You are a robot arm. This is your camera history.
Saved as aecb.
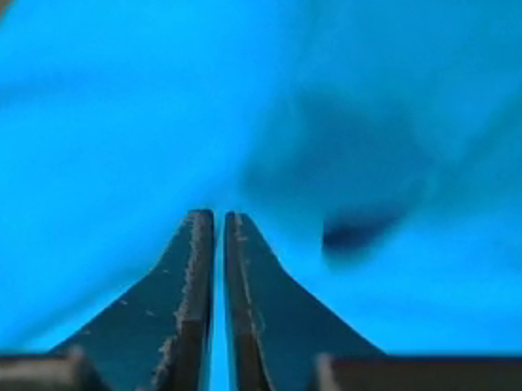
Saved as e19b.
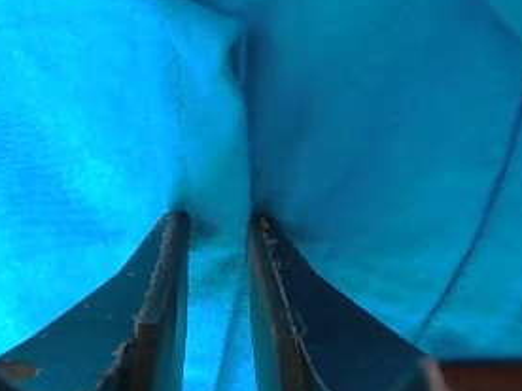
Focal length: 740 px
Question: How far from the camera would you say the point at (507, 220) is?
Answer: around 0.130m

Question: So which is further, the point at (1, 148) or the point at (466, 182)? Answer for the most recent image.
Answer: the point at (1, 148)

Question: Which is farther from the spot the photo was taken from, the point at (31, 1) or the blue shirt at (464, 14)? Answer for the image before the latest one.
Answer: the point at (31, 1)

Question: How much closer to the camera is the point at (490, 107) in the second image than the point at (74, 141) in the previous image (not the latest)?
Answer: 0.165m

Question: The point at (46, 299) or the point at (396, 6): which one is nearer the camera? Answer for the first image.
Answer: the point at (396, 6)

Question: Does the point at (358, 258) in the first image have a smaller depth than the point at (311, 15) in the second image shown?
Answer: nope

